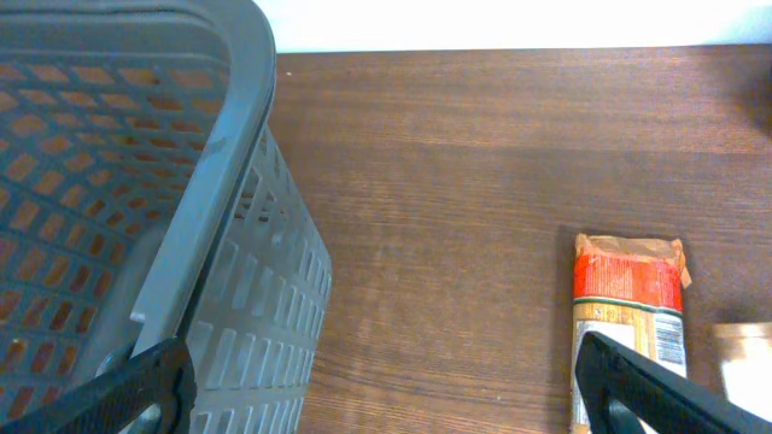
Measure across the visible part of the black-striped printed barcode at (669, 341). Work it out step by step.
True span ~ 3.5 cm
Opposite edges: (668, 318), (671, 362)
Span in the image = sqrt((671 - 668)**2 + (362 - 318)**2) = 44 px
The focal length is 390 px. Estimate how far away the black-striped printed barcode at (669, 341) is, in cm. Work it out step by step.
Depth = focal length * true span / span in the image = 390 * 3.5 / 44 = 31.0 cm
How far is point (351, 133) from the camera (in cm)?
48.8
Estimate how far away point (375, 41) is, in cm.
53.1
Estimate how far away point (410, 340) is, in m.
0.376
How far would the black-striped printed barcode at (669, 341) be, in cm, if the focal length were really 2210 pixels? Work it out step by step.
Depth = focal length * true span / span in the image = 2210 * 3.5 / 44 = 175.8 cm
